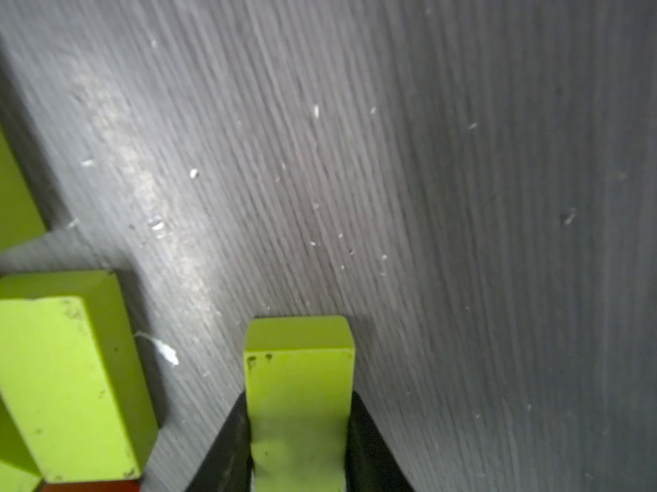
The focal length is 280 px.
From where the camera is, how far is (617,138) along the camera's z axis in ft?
0.241

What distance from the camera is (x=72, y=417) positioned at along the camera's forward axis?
66 millimetres

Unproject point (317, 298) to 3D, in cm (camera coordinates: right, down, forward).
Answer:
(-0.4, 1.4, 7.8)

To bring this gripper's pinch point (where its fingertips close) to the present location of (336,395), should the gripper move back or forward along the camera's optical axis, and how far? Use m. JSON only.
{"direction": "back", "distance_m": 0.020}

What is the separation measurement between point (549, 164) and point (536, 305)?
39 millimetres

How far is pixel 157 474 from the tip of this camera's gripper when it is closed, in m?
0.061

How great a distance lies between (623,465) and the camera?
11.8 cm

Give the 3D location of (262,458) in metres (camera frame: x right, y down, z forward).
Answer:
(-0.020, 0.058, 0.078)

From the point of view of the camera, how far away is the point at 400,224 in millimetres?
74

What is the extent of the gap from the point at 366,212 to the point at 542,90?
46 mm

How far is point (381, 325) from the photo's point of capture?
0.275 ft

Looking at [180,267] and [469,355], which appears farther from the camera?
[469,355]

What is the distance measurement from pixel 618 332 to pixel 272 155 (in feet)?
0.382

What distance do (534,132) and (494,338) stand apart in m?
0.056

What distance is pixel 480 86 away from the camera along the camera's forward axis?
6.6 centimetres

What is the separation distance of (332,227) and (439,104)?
3.6 cm

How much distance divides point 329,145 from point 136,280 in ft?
0.199

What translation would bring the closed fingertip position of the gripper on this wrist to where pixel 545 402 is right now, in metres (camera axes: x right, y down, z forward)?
(0.082, -0.001, 0.007)

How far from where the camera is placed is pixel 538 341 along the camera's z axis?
0.092 m

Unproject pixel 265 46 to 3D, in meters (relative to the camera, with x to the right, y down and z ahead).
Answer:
(-0.014, -0.039, 0.057)

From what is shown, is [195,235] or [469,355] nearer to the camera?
[195,235]

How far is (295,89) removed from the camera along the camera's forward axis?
0.199 feet

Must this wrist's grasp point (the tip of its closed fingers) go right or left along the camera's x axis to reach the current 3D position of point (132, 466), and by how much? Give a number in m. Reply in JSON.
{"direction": "left", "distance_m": 0.049}

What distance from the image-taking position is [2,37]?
0.166ft

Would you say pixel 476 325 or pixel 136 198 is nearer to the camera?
pixel 136 198
